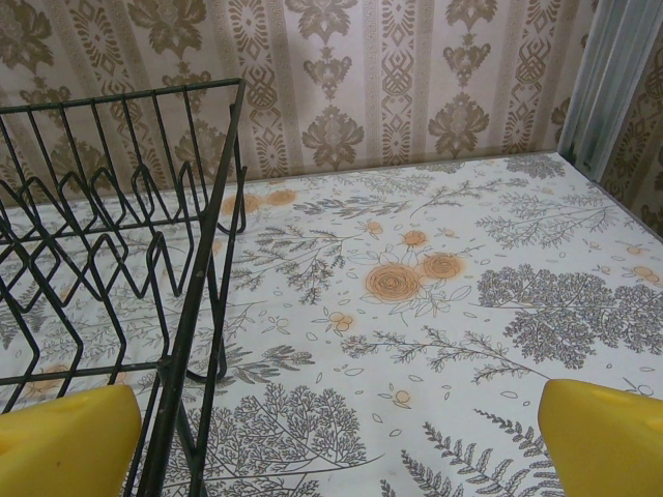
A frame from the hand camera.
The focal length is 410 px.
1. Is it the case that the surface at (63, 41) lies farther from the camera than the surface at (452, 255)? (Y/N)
Y.
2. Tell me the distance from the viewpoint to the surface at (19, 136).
42.2 cm.
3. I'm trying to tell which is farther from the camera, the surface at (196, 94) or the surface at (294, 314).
The surface at (196, 94).
